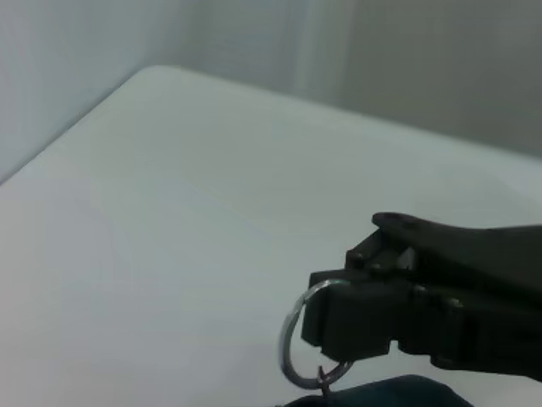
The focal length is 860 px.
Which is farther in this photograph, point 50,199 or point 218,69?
point 218,69

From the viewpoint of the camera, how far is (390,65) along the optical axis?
143.1cm

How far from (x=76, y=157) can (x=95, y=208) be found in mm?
62

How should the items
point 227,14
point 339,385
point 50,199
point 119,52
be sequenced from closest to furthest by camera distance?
point 339,385 < point 50,199 < point 119,52 < point 227,14

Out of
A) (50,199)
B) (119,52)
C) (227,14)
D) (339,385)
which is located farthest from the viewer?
(227,14)

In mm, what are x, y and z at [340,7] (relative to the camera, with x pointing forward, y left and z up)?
(1325, -109, 304)

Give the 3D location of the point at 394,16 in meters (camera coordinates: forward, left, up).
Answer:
(1.384, -0.200, 0.304)

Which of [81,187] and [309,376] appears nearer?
[309,376]

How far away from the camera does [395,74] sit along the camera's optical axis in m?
1.437

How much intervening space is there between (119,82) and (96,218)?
0.174 meters

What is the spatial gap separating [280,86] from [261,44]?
0.135 m

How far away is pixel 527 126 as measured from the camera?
1428 mm

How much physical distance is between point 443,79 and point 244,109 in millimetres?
777

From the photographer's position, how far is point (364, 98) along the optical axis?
1475 millimetres

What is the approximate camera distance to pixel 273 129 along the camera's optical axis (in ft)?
2.287

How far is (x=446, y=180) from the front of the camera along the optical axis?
664 mm

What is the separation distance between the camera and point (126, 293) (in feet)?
1.717

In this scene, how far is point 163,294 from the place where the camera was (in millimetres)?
526

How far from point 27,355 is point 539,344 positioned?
29.0 centimetres

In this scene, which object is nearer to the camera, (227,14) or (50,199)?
(50,199)

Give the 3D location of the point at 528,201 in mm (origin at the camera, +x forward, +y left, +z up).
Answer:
(651, -193, 2)

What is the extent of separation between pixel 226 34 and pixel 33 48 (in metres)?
0.360

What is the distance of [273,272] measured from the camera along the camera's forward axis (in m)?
0.553
